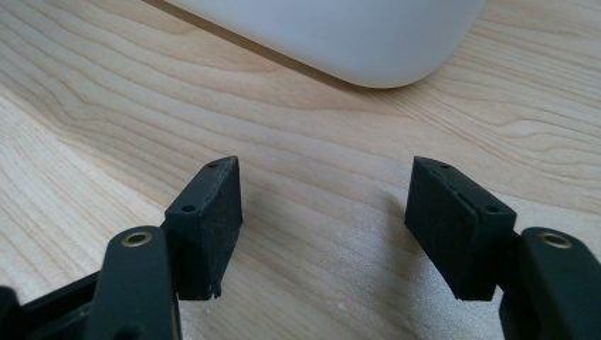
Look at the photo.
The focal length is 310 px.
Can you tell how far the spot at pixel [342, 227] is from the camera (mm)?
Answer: 104 mm.
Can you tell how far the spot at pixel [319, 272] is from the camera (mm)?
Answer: 97 mm.
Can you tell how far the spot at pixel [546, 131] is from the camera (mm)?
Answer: 125 mm.
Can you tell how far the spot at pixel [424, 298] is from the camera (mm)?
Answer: 93 mm.
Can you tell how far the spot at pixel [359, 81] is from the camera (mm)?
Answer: 122 mm.
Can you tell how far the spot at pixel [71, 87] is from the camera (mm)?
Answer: 136 mm.
